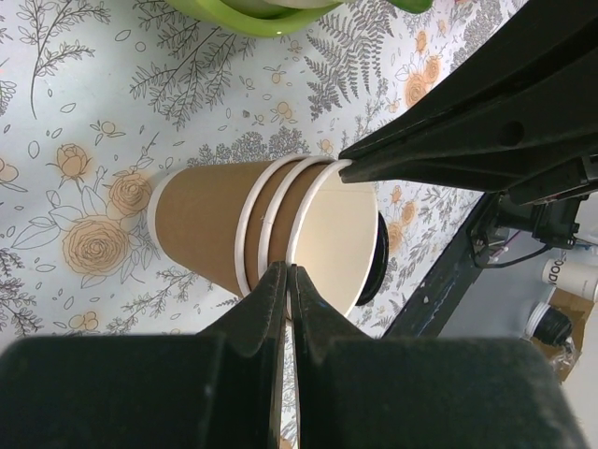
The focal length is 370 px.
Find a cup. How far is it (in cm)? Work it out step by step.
Position in the image: (574, 278)
Endpoints: (569, 292), (574, 262)
Span in pixels = sqrt((574 - 569)**2 + (292 - 262)**2) = 30 px
Physical span ~ 7.1 cm
Distance from the camera = focal length * physical span / span in pixels = 370 * 7.1 / 30 = 87.6 cm
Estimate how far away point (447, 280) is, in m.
0.569
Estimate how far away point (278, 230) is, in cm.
15.4
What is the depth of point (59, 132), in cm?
21.2
